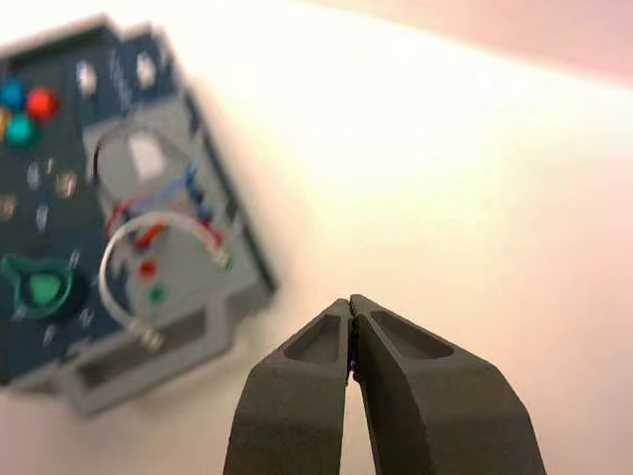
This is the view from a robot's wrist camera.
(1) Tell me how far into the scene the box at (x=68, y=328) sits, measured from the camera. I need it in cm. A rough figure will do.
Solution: 32
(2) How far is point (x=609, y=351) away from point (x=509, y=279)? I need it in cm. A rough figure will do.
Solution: 10
